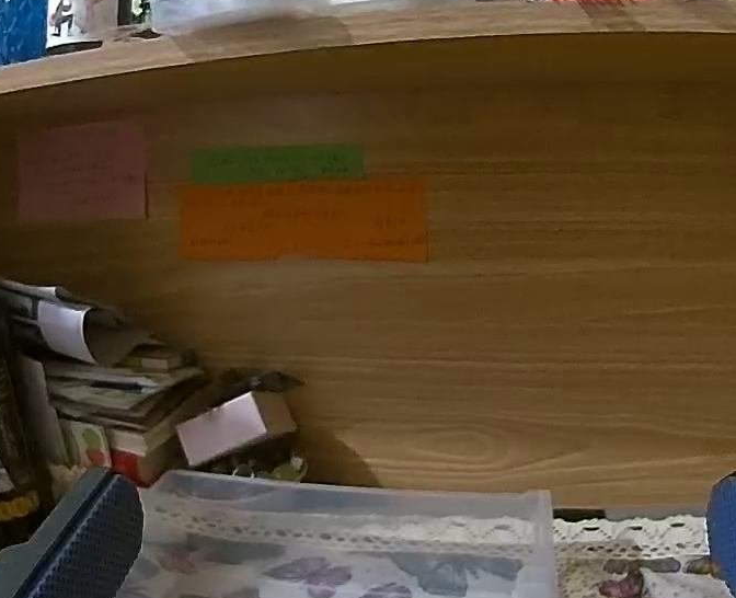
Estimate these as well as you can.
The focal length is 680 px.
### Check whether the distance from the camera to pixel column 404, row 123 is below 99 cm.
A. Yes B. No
A

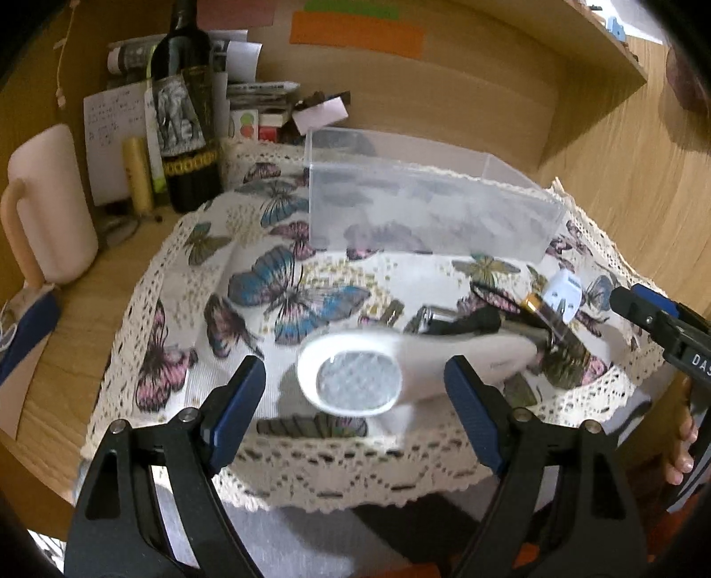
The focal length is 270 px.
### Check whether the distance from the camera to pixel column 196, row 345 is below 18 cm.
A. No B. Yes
B

